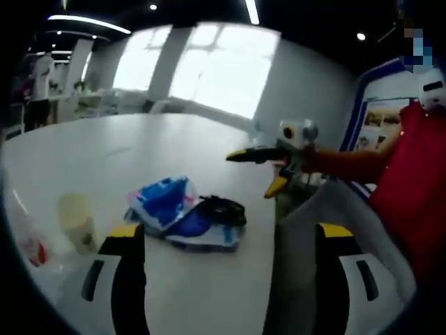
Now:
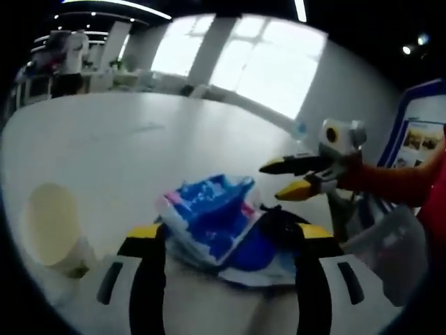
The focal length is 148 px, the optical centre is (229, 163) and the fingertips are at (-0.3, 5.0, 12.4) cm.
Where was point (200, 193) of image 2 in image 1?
[152, 188]
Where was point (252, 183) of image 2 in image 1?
[187, 179]
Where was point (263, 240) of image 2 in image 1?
[201, 217]
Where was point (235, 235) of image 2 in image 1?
[177, 213]
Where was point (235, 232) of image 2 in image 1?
[177, 212]
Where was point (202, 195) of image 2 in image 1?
[153, 189]
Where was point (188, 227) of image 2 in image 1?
[144, 207]
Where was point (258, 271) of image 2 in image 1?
[197, 236]
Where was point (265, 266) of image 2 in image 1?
[202, 234]
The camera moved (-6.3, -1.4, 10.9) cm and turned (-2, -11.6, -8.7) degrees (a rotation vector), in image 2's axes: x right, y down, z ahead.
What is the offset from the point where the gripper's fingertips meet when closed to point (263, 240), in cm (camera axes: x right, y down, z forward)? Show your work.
Same point in image 1: (201, 217)
Lens distortion: too large to triangulate
Depth ≈ 18.6 cm
Right of the camera ≈ 4.9 cm
Down from the camera ≈ 10.9 cm
From the fingertips = (right, down, depth) - fingertips = (4.9, 10.9, 18.6) - (-0.3, 5.0, 12.4) = (5.2, 5.9, 6.2) cm
If I closed now, would that point be between the fingertips? no
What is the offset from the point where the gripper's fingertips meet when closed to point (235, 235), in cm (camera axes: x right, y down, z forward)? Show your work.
Same point in image 1: (177, 213)
Lens distortion: small
Without the rotation = (177, 213) rotated by (2, 11.6, 8.7) degrees = (203, 199)
Shift in y = 199 - 235 = -36 px
Pixels from centre = 199 - 163 = 36 px
Depth = (focal length · move down - pixels from centre · move ahead) / shift = (148 · (-1.4) - 36 · 10.9) / (-36) = (-207.2 - 392.4) / (-36) = -599.6 / (-36) = 16.7 cm
Right of the camera ≈ 0.8 cm
Down from the camera ≈ 8.9 cm
From the fingertips = (right, down, depth) - fingertips = (0.8, 8.9, 16.7) - (-0.3, 5.0, 12.4) = (1.1, 3.9, 4.3) cm
If I closed now, would that point be between the fingertips? no
